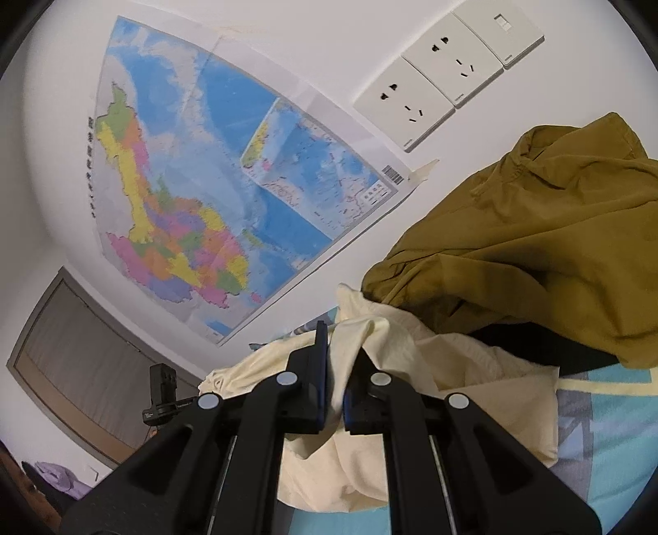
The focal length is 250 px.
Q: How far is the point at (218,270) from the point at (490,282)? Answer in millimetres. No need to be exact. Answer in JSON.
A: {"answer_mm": 514}
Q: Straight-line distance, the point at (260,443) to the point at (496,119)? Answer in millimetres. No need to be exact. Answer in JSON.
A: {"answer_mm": 322}
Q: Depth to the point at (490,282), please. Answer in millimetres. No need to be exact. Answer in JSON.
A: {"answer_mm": 194}
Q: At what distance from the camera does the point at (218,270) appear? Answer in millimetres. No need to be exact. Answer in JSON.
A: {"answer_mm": 527}
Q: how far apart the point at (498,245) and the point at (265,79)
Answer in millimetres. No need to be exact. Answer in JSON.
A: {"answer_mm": 308}
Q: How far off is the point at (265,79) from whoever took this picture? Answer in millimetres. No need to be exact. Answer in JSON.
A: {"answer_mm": 232}
